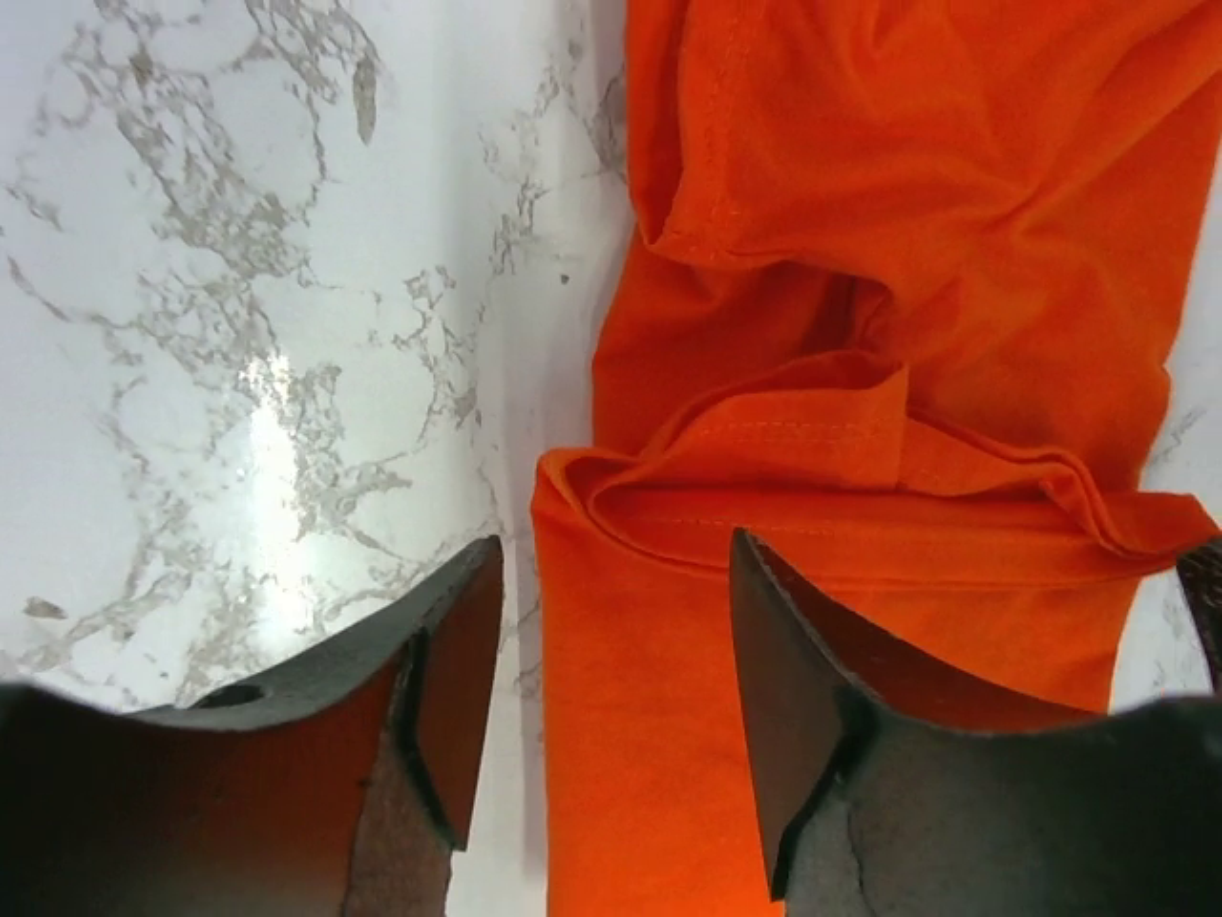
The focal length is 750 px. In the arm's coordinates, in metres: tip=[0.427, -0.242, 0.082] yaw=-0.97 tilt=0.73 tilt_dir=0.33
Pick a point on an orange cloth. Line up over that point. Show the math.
Orange cloth: pixel (888, 333)
Spot straight below the gripper: (583, 514)
Error right in the image ~ 0.084 m
Error up in the image ~ 0.043 m
Image right, in the arm's axes = (cos(yaw), sin(yaw)) = (cos(-0.97), sin(-0.97)) = (0.565, -0.825)
Image up, in the arm's axes = (-sin(yaw), cos(yaw)) = (0.825, 0.565)
Move = error right * image right + error up * image up = 0.084 * (0.565, -0.825) + 0.043 * (0.825, 0.565) = (0.083, -0.045) m
Goal = tip + move = (0.427, -0.242) + (0.083, -0.045) = (0.510, -0.287) m
Distance to move = sqrt(0.083**2 + (-0.045)**2) = 0.094 m
Lined up before the move (within 0.02 m)? 0.094 >= 0.02, so no
